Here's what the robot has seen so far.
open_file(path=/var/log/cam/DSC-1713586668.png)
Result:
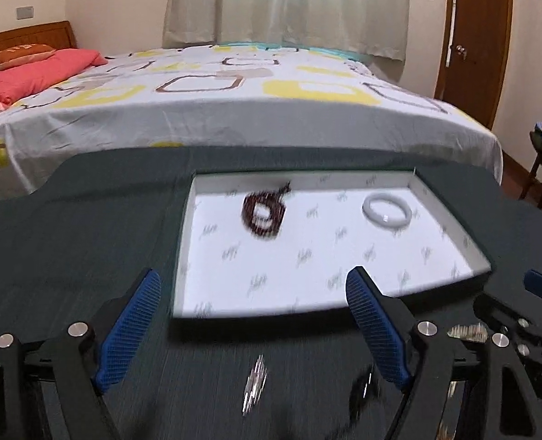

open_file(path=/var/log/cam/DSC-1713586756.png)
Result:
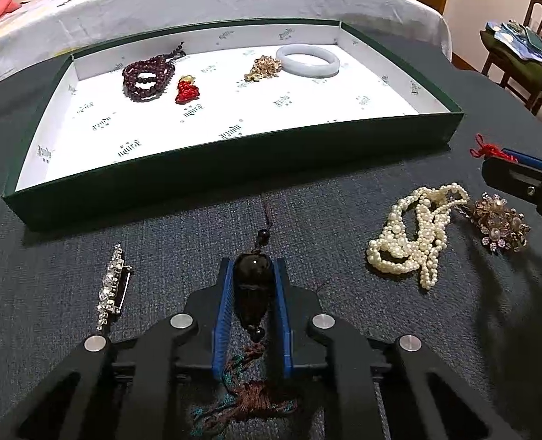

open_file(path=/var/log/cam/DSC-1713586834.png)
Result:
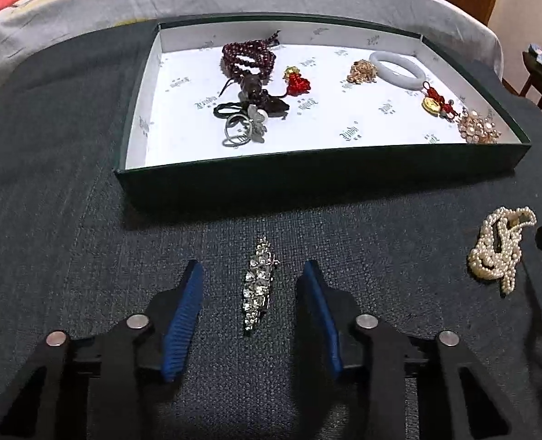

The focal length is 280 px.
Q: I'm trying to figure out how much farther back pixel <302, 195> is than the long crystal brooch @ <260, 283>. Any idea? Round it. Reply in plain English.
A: Behind the long crystal brooch @ <260, 283>, at a greater camera distance, sits pixel <302, 195>, by 3 cm.
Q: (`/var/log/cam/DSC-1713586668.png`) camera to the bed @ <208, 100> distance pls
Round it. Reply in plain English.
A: By my estimate, the bed @ <208, 100> is 51 cm from the camera.
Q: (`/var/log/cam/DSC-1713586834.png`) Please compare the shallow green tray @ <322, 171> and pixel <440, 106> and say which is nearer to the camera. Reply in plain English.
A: Of the two, the shallow green tray @ <322, 171> and pixel <440, 106>, the one nearest the camera is the shallow green tray @ <322, 171>.
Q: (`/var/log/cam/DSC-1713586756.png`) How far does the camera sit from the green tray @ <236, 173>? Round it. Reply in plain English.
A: The camera sees the green tray @ <236, 173> at a depth of 15 cm.
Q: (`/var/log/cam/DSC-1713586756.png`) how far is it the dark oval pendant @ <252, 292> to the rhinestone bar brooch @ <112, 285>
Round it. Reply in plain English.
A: A straight line from the dark oval pendant @ <252, 292> to the rhinestone bar brooch @ <112, 285> would be 6 cm long.
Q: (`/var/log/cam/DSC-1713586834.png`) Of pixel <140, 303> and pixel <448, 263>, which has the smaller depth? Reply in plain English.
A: From the camera's viewpoint, the closer of pixel <140, 303> and pixel <448, 263> is pixel <140, 303>.
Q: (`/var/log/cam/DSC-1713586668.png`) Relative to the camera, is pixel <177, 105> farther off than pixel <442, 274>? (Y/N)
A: Y
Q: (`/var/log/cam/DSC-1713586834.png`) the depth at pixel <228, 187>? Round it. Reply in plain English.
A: Looking through the camera, pixel <228, 187> is about 13 cm away.
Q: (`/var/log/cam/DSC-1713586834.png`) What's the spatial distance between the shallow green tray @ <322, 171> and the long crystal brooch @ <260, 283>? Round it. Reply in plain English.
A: The shallow green tray @ <322, 171> and the long crystal brooch @ <260, 283> are 6 cm apart.
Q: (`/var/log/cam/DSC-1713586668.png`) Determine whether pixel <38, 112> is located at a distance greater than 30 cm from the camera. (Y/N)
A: Y
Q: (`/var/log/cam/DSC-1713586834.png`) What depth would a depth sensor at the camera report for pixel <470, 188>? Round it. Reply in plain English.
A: From where the picture was taken, pixel <470, 188> is about 18 cm away.
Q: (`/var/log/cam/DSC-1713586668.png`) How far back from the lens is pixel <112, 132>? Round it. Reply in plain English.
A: Relative to the camera, pixel <112, 132> sits at a depth of 51 cm.
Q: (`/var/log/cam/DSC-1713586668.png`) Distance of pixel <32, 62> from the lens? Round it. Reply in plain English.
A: The range from the camera to pixel <32, 62> is 80 cm.
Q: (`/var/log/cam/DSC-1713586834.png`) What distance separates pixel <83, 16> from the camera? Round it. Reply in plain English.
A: The depth of pixel <83, 16> is 32 cm.
